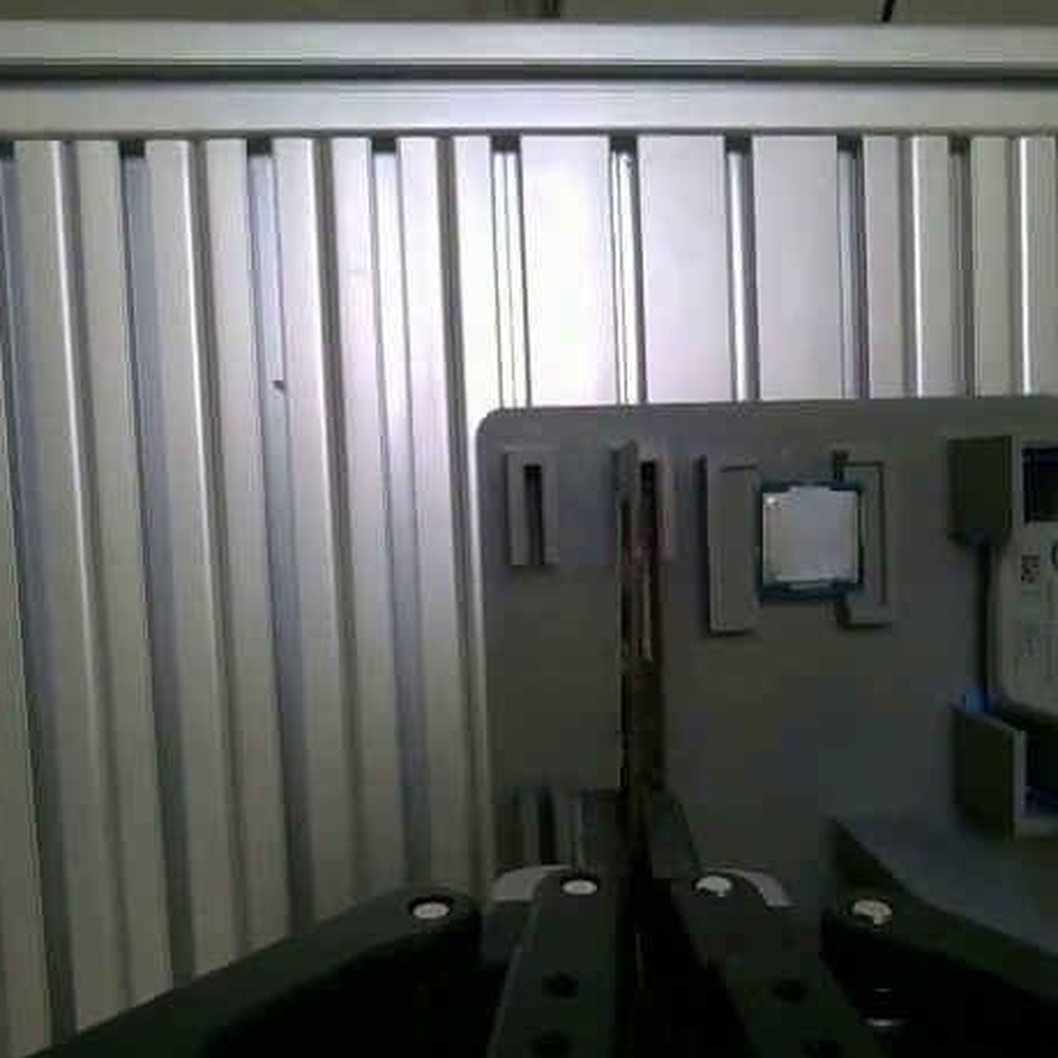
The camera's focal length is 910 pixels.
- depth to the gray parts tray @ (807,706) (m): 0.308
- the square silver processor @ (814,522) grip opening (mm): 32
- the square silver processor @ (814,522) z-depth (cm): 29.4
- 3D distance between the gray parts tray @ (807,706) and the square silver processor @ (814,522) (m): 0.064
